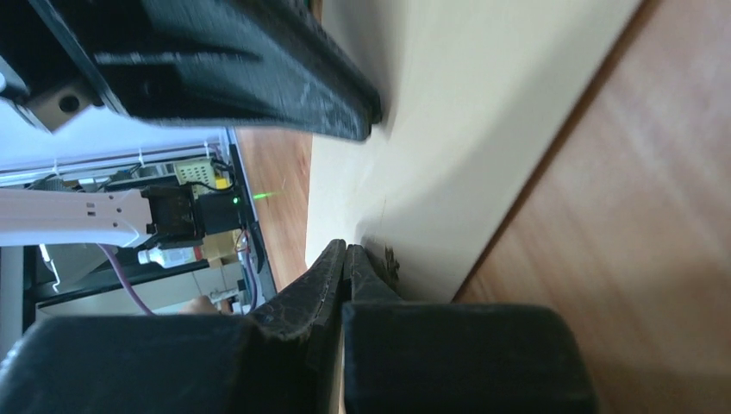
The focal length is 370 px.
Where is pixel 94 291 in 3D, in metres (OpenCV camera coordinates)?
(-2.878, 0.936, 3.938)

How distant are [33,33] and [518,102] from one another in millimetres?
135

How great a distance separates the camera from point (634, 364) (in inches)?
2.27

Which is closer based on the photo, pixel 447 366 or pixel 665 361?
pixel 447 366

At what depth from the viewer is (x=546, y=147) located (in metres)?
0.064

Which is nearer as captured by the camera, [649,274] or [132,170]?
[649,274]

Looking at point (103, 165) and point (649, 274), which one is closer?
point (649, 274)

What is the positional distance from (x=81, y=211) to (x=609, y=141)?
0.496 metres

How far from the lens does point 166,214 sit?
484mm

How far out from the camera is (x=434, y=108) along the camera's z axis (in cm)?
9.0

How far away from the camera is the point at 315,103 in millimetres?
105

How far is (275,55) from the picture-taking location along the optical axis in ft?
0.316

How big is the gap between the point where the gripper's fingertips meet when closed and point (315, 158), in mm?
61

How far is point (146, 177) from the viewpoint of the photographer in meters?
0.834

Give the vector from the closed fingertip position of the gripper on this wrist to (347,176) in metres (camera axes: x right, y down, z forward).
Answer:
(0.000, -0.030, 0.003)

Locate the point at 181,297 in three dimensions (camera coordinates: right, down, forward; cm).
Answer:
(-207.0, 105.7, 421.8)

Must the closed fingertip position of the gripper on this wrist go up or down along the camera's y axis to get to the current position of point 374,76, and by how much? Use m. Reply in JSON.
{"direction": "up", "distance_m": 0.058}

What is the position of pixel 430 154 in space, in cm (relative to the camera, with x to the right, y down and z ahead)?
(1.8, -1.3, 9.5)

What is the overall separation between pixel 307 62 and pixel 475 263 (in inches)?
2.62

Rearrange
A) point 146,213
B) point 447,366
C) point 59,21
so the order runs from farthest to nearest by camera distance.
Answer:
point 146,213
point 59,21
point 447,366

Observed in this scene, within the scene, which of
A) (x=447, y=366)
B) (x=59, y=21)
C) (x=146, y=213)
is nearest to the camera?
(x=447, y=366)

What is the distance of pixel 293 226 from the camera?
11.21 inches

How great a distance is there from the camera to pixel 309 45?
9.8 centimetres

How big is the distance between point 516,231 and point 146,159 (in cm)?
92.9

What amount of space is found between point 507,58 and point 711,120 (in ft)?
0.107

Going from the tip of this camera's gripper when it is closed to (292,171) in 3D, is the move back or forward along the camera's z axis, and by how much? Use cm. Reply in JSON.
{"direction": "forward", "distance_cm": 9.9}

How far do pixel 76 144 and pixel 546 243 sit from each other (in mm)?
918
